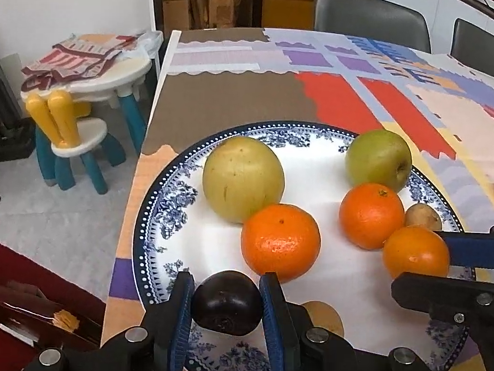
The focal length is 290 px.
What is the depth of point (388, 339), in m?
0.121
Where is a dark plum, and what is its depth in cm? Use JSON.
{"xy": [226, 302], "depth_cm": 10.2}
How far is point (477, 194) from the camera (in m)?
0.201
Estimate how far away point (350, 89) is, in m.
0.320
